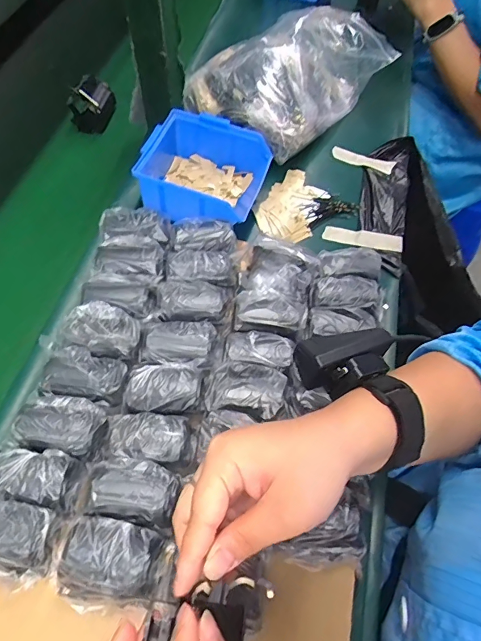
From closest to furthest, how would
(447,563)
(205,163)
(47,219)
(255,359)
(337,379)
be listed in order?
(447,563) < (337,379) < (255,359) < (47,219) < (205,163)

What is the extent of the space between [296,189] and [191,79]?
215 mm

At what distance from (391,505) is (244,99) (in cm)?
50.1

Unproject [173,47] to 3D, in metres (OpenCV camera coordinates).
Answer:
(-0.076, -0.310, 0.478)

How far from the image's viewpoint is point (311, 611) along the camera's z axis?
0.329 m

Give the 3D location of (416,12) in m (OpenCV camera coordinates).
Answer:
(0.300, -0.525, 0.719)

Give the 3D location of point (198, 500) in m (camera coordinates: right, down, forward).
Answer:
(-0.023, 0.098, 0.230)

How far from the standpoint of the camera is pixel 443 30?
693 mm

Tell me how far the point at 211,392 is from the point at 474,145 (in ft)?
2.536

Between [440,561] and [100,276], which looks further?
[100,276]

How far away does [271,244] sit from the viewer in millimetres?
431

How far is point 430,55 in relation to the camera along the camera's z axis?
76.4 cm

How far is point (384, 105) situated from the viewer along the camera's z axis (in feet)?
2.063

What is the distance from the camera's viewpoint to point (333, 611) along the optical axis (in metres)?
0.328

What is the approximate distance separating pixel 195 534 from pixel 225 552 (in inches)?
0.78

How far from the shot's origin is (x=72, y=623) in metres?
0.316

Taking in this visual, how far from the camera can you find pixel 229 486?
0.234 metres

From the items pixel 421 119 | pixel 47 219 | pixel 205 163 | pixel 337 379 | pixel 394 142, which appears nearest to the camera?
pixel 337 379

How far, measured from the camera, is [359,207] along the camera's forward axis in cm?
54.7

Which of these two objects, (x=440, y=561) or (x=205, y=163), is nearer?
(x=440, y=561)

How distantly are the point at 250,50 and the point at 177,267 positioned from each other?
1.116ft

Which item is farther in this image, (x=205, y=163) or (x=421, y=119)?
(x=421, y=119)

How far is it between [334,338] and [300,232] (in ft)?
0.797
